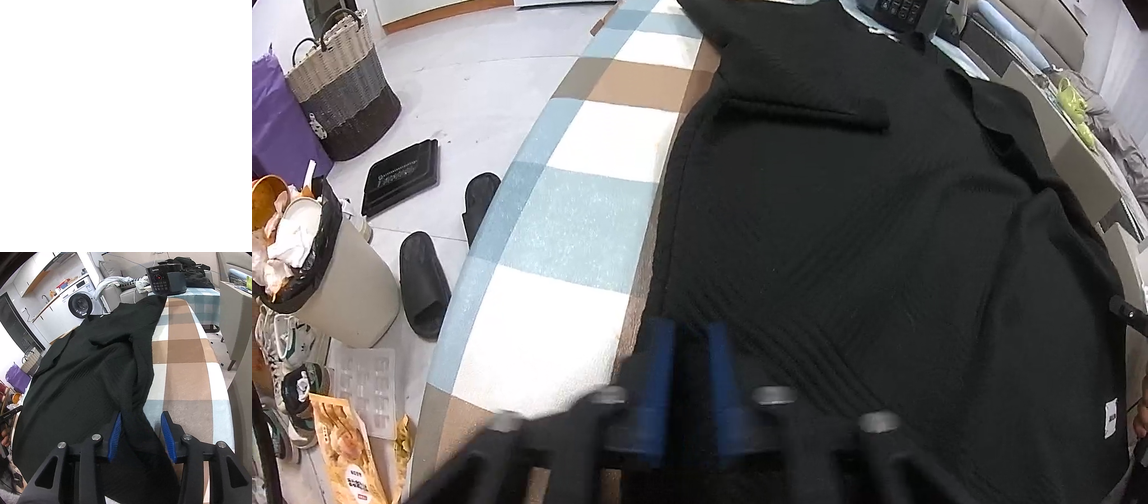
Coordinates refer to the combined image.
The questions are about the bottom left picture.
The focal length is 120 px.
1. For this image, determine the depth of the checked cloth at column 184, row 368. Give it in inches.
About 6.5 in.
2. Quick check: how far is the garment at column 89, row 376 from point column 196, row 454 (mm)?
About 222 mm.
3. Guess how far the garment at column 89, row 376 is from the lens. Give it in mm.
About 234 mm.
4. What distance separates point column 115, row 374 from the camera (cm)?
About 19.0 cm.
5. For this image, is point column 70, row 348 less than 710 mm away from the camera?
Yes.
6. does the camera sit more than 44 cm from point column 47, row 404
No.
